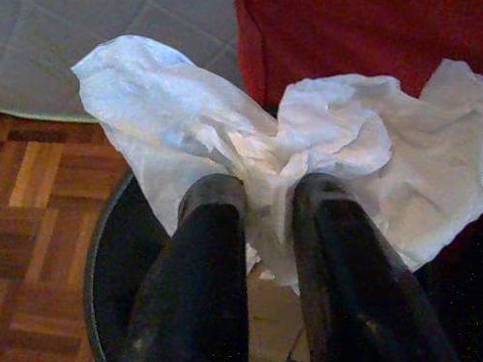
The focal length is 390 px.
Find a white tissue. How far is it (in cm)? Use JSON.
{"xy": [417, 161], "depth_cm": 11.6}
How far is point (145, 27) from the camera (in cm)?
46.3
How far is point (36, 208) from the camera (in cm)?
67.1
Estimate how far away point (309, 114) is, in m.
0.108
